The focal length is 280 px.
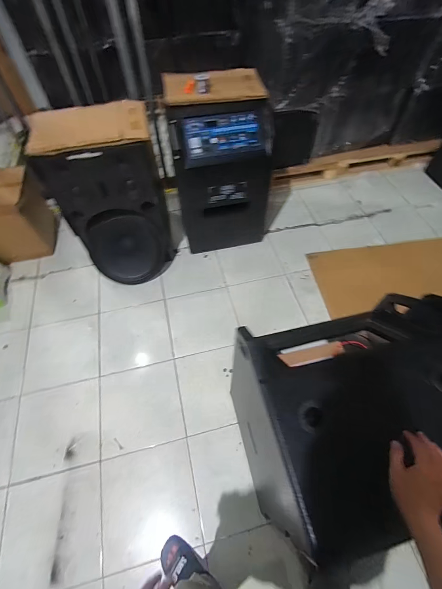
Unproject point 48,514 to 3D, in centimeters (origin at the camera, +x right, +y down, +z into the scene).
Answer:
(-71.8, 91.7, 118.1)

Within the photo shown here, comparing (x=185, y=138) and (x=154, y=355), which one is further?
(x=154, y=355)

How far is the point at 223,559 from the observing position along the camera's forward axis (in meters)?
1.116

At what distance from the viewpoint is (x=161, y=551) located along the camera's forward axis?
44.23 inches

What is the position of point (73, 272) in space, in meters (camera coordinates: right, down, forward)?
(-0.969, -0.147, 1.861)

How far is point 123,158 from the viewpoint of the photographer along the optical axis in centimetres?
134.4

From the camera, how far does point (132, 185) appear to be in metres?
1.489

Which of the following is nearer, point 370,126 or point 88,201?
point 88,201

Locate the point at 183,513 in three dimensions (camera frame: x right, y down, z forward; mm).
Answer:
(-159, 932, 1206)

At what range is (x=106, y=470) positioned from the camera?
50.52 inches

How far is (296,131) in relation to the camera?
6.646 ft

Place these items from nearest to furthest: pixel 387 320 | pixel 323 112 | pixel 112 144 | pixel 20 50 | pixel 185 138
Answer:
1. pixel 387 320
2. pixel 112 144
3. pixel 185 138
4. pixel 20 50
5. pixel 323 112

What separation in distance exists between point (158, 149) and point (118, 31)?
68.8cm

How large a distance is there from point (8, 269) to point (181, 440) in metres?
1.589

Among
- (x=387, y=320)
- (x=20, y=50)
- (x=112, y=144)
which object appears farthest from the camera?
(x=20, y=50)

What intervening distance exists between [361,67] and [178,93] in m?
1.292

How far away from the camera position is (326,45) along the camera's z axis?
65.27 inches

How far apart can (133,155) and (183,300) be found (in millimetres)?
848

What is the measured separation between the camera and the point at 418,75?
193.6 centimetres

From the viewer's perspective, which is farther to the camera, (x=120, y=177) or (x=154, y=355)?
(x=154, y=355)

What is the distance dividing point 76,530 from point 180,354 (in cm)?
91.9

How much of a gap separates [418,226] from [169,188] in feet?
6.291

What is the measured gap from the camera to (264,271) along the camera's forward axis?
194.6cm
